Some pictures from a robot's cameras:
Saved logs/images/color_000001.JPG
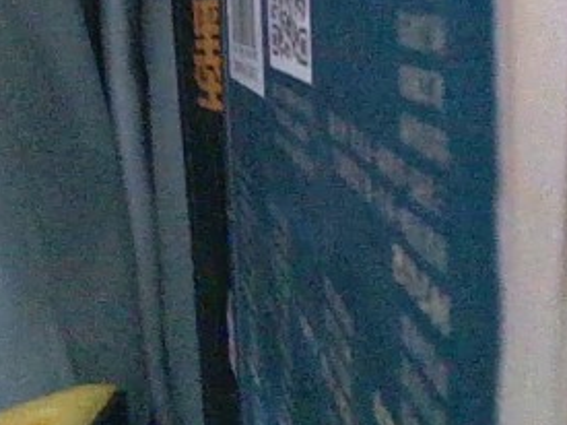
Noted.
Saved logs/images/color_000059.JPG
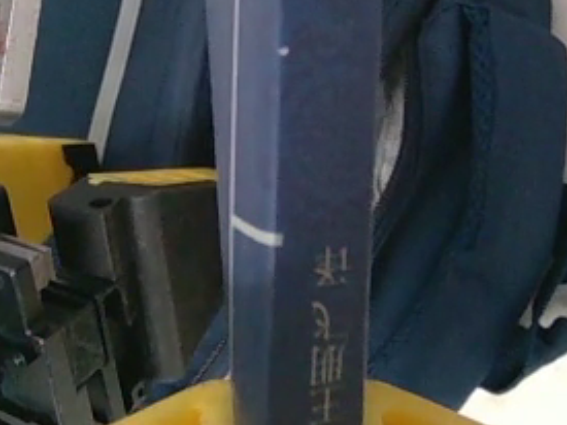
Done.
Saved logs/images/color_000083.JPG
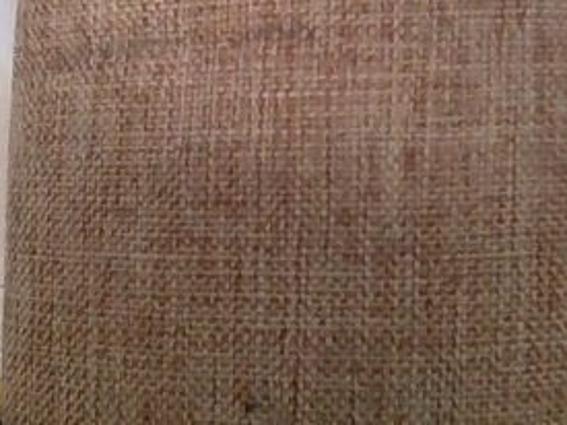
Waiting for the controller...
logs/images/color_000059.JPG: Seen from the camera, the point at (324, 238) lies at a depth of 0.062 m.
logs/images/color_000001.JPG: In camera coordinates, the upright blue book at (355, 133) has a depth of 0.071 m.
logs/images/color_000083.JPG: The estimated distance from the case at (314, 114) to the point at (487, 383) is 0.027 m.
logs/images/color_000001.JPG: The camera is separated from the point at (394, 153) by 0.062 m.
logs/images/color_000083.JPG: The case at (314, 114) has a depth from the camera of 0.070 m.
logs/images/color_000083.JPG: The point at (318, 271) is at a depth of 0.071 m.
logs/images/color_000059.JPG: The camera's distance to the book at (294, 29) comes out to 0.056 m.
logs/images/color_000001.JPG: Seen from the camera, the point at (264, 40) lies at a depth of 0.106 m.
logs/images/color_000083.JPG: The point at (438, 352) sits 0.071 m from the camera.
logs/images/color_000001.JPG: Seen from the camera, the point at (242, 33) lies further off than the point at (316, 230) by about 0.034 m.
